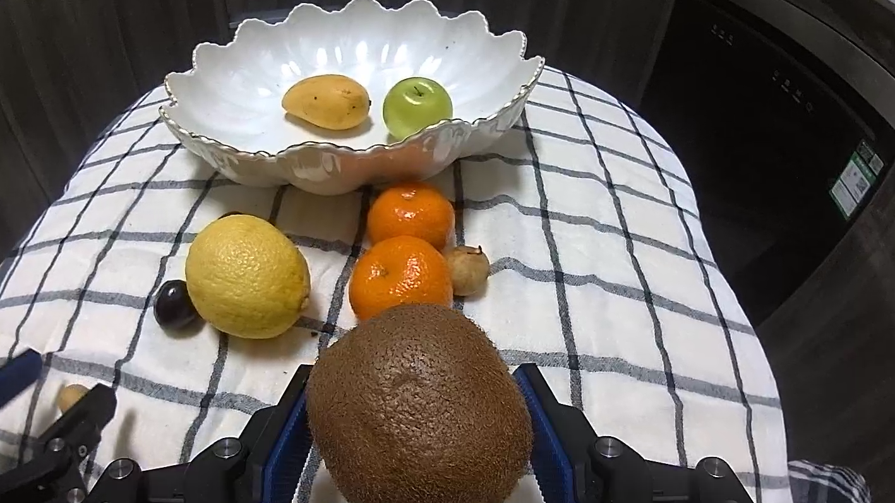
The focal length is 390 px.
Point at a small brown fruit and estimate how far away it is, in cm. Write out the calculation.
Pixel: (467, 269)
Opposite edges: (464, 246), (475, 295)
Apparent size = √((475 - 464)² + (295 - 246)²) = 50 px
True size ≈ 2.5 cm
Depth = focal length × true size / apparent size = 390 × 2.5 / 50 = 19.5 cm
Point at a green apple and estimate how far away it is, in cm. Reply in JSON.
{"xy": [417, 106], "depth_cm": 23.7}
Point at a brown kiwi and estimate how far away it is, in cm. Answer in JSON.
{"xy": [418, 420], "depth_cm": 7.7}
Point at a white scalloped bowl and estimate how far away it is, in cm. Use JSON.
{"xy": [221, 112], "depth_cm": 27.1}
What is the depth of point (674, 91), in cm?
59.6
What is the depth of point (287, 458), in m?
0.078
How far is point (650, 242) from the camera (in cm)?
23.3
